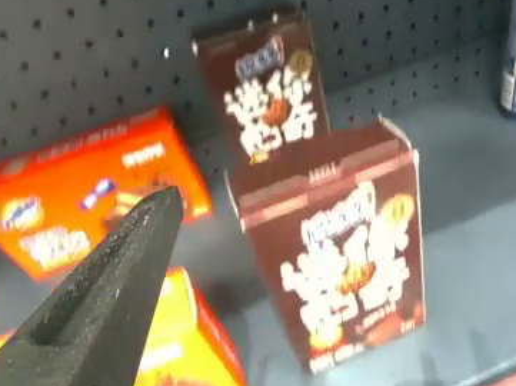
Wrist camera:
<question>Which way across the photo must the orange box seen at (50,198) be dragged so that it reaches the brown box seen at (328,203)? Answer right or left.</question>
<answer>right</answer>
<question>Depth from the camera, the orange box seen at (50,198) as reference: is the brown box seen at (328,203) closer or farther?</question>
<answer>closer</answer>
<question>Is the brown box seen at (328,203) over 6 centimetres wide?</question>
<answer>Yes</answer>
